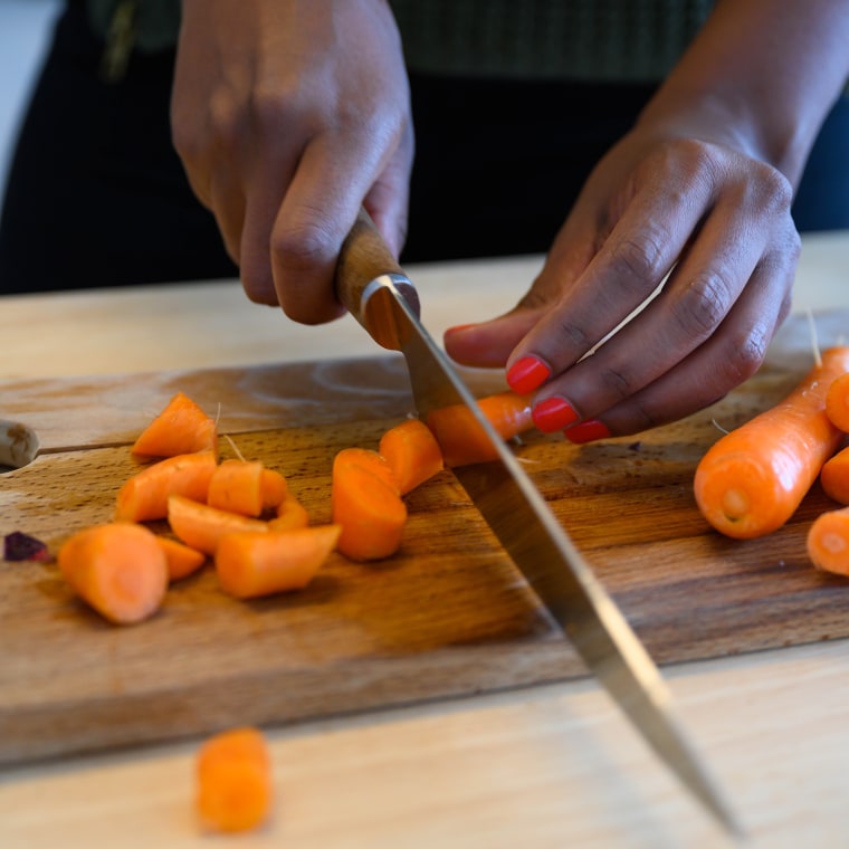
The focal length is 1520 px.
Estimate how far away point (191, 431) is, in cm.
56.3
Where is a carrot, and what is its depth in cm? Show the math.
Location: (273, 560)
Endpoints: (218, 573), (335, 543)
Span in pixels = √((335 − 218)² + (573 − 543)²) = 121 px
True span ≈ 3.9 cm
Depth = focal length × true span ÷ span in pixels = 1520 × 3.9 ÷ 121 = 49.0 cm
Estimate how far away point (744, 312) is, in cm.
57.1
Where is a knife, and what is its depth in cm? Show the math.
Location: (523, 514)
Endpoints: (344, 241), (733, 831)
Span in pixels = √((733 − 344)² + (831 − 241)²) = 707 px
True span ≈ 22.9 cm
Depth = focal length × true span ÷ span in pixels = 1520 × 22.9 ÷ 707 = 49.2 cm
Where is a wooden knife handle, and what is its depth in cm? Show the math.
Location: (366, 272)
Endpoints: (360, 209), (384, 346)
Span in pixels = √((384 − 360)² + (346 − 209)²) = 139 px
True span ≈ 5.2 cm
Depth = focal length × true span ÷ span in pixels = 1520 × 5.2 ÷ 139 = 56.9 cm
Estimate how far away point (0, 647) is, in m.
0.469
